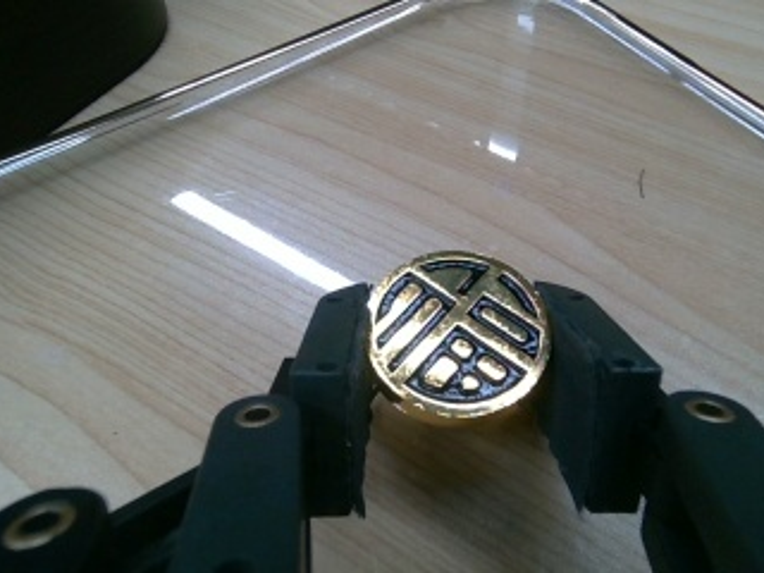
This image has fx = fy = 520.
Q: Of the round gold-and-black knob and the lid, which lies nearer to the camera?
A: The round gold-and-black knob.
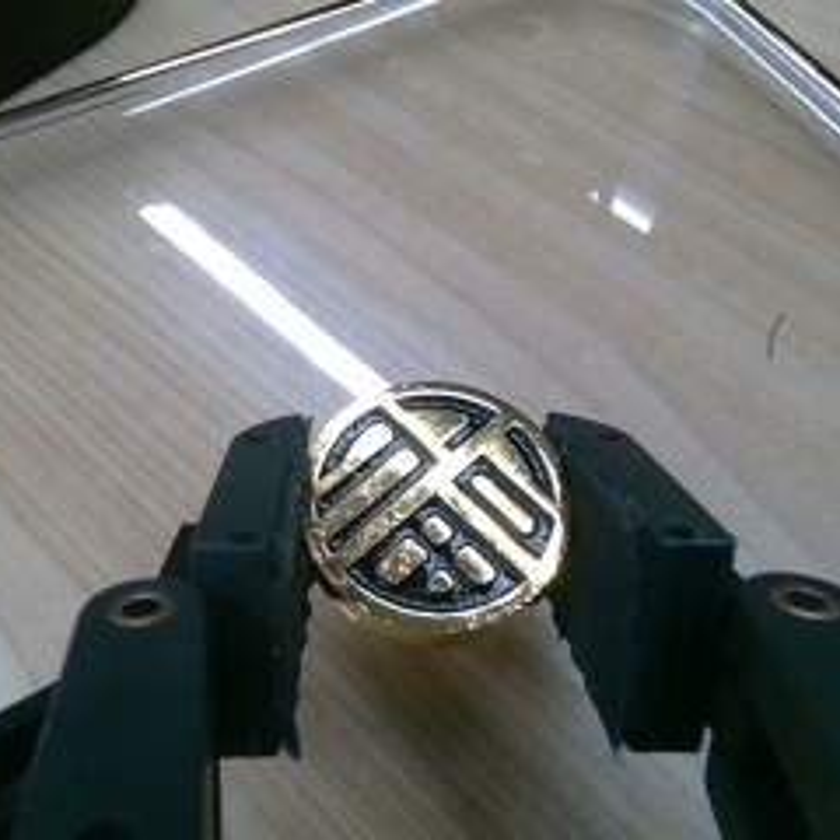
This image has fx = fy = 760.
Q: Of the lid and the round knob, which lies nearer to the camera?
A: The round knob.
